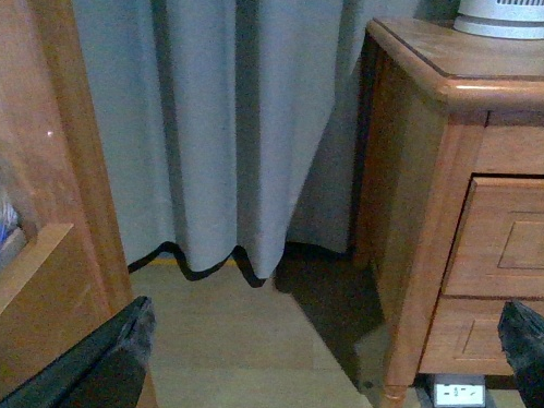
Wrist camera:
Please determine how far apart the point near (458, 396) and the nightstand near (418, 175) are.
37.7 centimetres
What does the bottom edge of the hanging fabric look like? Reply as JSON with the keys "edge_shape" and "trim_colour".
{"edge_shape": "wavy", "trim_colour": "black"}
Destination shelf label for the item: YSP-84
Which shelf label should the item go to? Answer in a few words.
YSP-84
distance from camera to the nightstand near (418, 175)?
Looks like 46.8 centimetres.
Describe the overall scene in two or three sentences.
A blue-grey curtain hangs in the middle of the view, with a wooden cabinet on the right and more wooden furniture on the left. A pale floor is visible below, and dark gripper fingers show at the lower left and right edges.
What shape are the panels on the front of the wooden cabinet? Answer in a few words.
Rectangular
